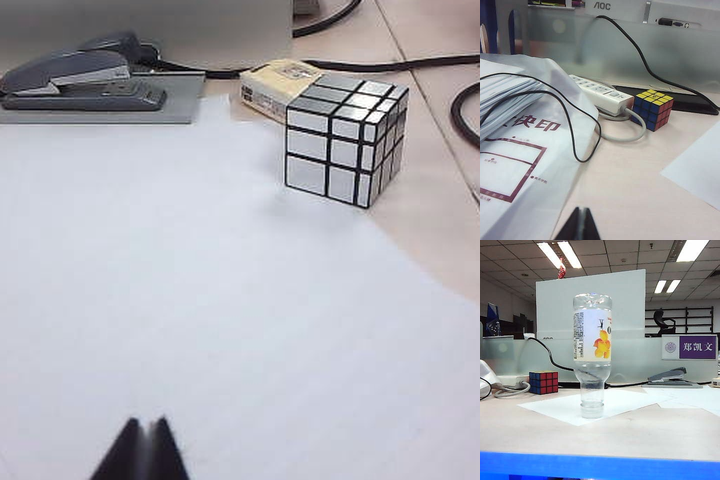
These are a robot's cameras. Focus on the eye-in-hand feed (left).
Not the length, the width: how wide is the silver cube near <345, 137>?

Looks like 0.076 m.

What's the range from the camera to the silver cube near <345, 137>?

Maybe 0.367 m.

